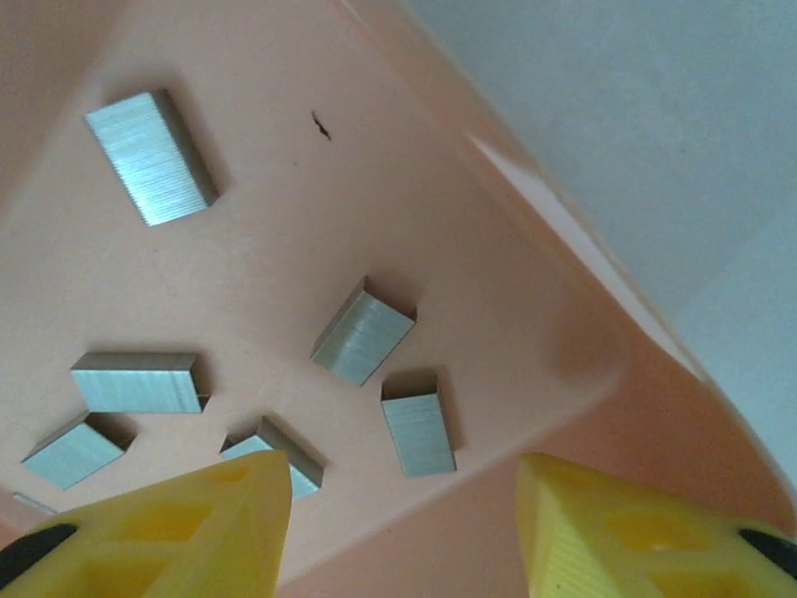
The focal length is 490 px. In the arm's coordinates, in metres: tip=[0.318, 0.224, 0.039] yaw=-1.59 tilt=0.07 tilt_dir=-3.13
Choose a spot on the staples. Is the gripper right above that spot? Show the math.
Staples: at (363, 329)
Where the gripper would land: (402, 411)
Offset right in the image ≈ -0.008 m
Offset up in the image ≈ 0.024 m
Image right, in the arm's axes = (cos(yaw), sin(yaw)) = (cos(-1.59), sin(-1.59)) = (-0.019, -1.000)
Image up, in the arm's axes = (-sin(yaw), cos(yaw)) = (1.000, -0.019)
Move = offset right · image right + offset up · image up = -0.008 · (-0.019, -1.000) + 0.024 · (1.000, -0.019) = (0.024, 0.008) m
New position = tip + move = (0.318, 0.224) + (0.024, 0.008) = (0.342, 0.232) m
Distance to move = √(0.024² + 0.008²) = 0.025 m
Lined up (within 0.02 m)? 0.025 ≥ 0.02, so no
